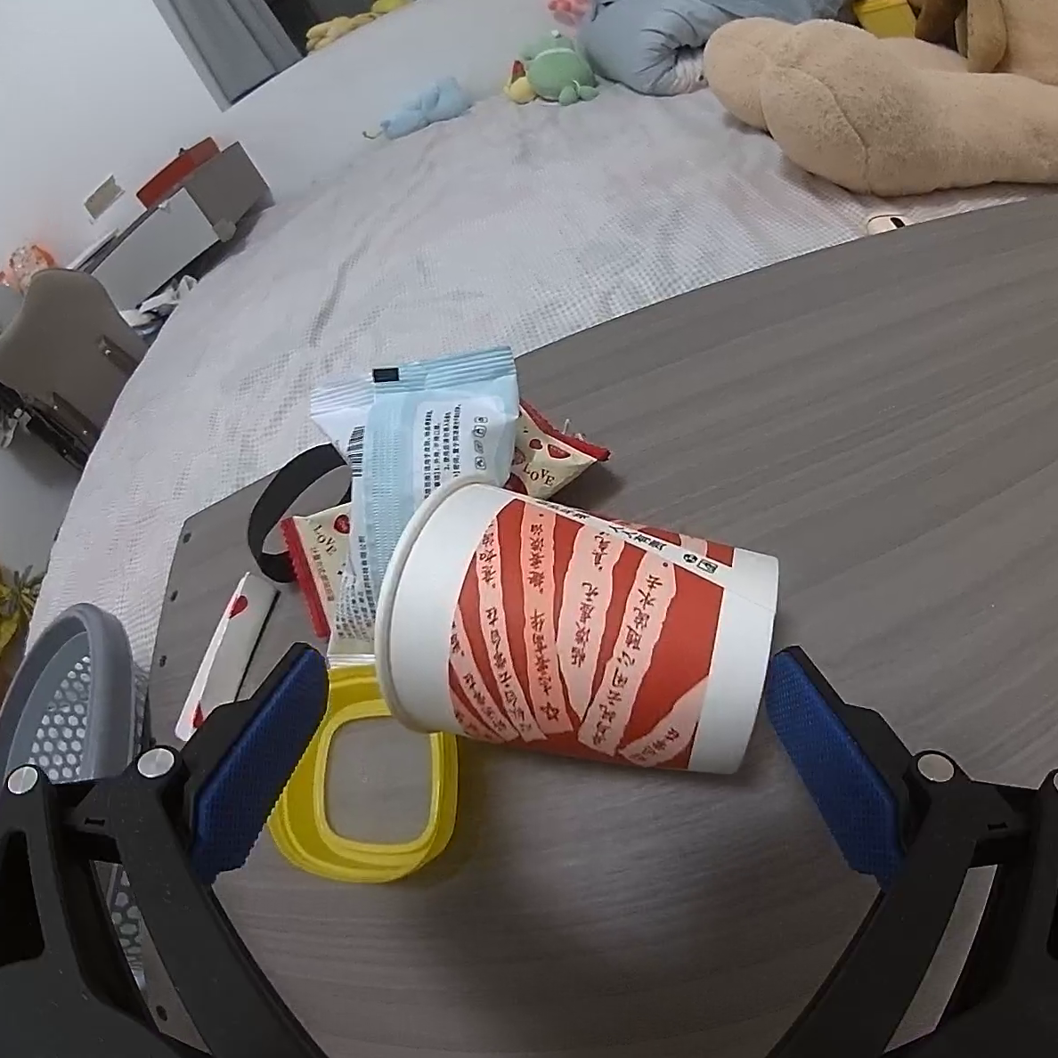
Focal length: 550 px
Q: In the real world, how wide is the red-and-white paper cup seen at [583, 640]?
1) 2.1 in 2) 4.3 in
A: 1
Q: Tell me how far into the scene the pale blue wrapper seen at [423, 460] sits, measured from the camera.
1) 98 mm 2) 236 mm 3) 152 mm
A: 3
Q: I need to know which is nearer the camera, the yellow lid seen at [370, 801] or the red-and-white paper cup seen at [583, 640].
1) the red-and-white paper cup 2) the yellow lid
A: 1
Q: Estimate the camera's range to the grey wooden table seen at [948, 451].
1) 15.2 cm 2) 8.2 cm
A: 1
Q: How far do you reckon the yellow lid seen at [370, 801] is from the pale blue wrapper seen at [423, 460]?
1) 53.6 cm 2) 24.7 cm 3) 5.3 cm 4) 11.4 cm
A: 4
